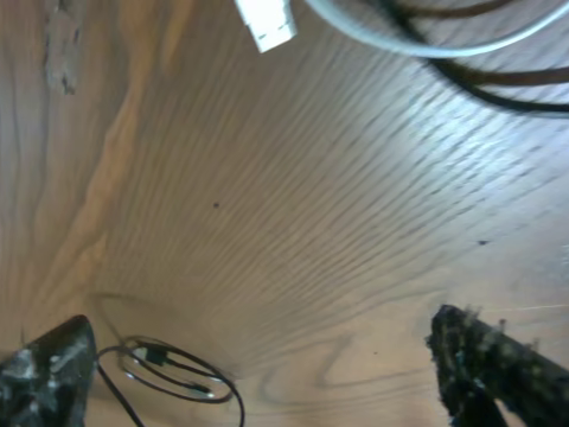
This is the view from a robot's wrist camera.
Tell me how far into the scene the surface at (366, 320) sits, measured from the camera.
25.6 cm.
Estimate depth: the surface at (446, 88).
13.8 cm.
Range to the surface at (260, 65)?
14.5 cm.
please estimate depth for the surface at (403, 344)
26.6 cm.
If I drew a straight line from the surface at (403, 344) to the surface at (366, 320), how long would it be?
3.4 cm.
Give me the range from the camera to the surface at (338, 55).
13.7 cm.
